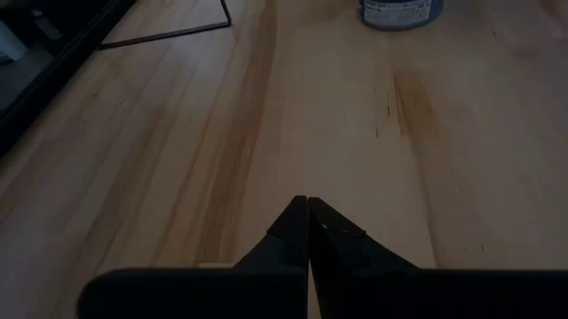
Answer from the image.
Question: What's the camera depth reading for the point at (375,30)?
Answer: Around 28.6 centimetres.

Question: For this image, determine the depth of the point at (430,131).
Answer: Approximately 19.8 centimetres.

Question: Guess how far the point at (257,13) is from the lens.
Answer: Maybe 36.1 centimetres.

Question: Which one is less deep in the scene, the point at (529,147) or the point at (513,45)?
Answer: The point at (529,147), I think.

Question: What's the distance from my viewpoint to the point at (390,198)?
Answer: The camera is 17.5 centimetres from the point at (390,198).

Question: What distance is the point at (27,240) from the camera at?
Answer: Approximately 21.4 centimetres.

Question: dist the point at (529,147) to the point at (27,240)?
Answer: Estimated: 35.4 centimetres.

Question: Please give distance of the point at (390,198) from the point at (430,131).
Answer: That's roughly 6.1 centimetres.

